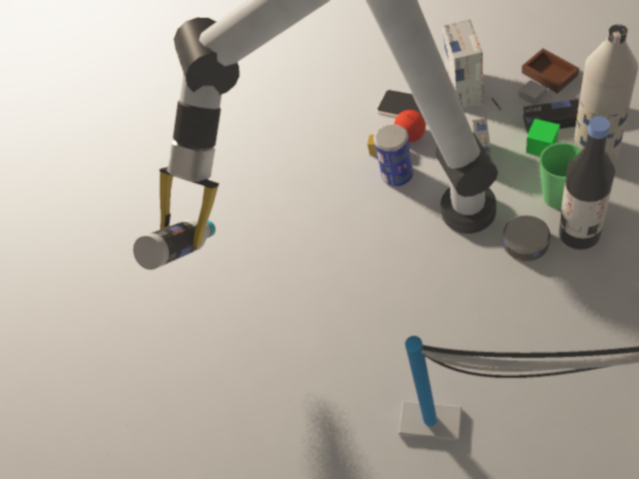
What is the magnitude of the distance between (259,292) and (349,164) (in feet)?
1.113

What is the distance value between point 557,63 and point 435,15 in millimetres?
333

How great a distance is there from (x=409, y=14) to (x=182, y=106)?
368 mm

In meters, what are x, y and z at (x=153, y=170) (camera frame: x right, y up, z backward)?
(-0.368, 0.153, -1.612)

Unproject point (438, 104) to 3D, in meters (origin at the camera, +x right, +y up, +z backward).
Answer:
(0.180, 0.205, -1.072)

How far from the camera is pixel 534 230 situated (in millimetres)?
1292

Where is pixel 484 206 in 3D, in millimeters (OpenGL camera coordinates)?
(313, 62, -1342)

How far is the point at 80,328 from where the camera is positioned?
1.420 meters

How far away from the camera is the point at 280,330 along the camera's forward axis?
4.354 ft

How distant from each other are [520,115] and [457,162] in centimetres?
36.5

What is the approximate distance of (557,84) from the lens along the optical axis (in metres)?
1.486

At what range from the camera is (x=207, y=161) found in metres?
1.116

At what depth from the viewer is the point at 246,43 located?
3.267ft

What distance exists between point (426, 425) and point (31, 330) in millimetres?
801

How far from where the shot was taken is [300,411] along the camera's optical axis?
123.3 cm

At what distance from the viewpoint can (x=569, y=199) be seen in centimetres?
119.6

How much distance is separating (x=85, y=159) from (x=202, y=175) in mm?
668

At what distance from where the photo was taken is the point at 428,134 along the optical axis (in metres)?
1.511
